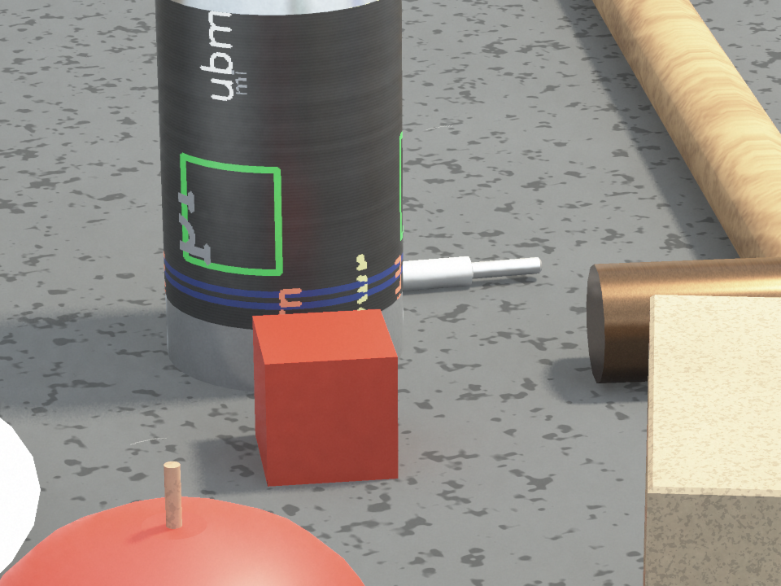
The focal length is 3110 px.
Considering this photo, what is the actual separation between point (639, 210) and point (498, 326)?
9.1cm

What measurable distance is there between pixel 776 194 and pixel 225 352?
0.468 feet

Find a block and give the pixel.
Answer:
(325, 397)

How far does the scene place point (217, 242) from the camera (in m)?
0.687

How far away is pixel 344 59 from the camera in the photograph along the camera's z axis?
0.672 meters

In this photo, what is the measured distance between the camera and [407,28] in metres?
0.970

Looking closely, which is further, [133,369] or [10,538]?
[133,369]

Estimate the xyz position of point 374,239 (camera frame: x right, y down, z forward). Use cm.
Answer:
(-0.4, -1.2, 69.3)

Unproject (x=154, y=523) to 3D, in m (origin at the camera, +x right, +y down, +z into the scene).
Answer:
(-0.036, 0.035, 0.478)

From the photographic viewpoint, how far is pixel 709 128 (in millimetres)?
801

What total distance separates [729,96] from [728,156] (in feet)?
0.137

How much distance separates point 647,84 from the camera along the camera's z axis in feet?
2.848

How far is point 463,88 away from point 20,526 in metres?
0.348

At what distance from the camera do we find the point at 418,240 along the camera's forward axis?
0.789m

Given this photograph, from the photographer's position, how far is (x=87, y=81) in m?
0.919

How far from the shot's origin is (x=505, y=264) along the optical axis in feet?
2.485

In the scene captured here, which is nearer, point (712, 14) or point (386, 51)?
point (386, 51)

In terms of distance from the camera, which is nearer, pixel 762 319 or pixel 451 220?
pixel 762 319
